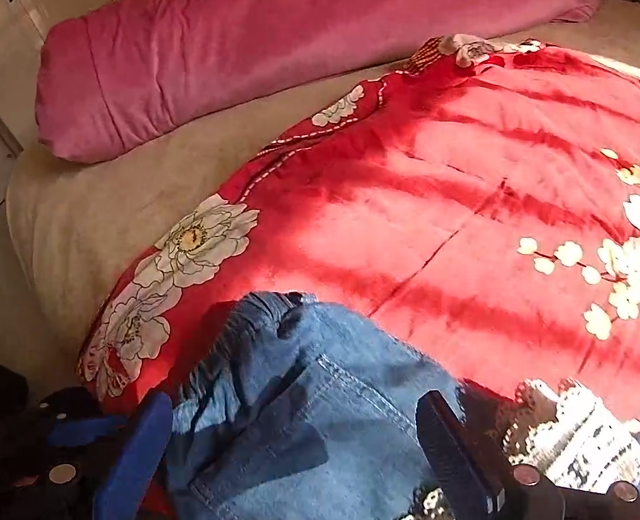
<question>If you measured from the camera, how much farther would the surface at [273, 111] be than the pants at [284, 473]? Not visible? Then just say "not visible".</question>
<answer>335 mm</answer>
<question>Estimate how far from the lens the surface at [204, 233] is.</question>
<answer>346 mm</answer>
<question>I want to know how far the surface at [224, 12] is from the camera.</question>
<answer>447 mm</answer>
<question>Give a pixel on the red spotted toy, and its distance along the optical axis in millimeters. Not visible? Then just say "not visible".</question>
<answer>not visible</answer>
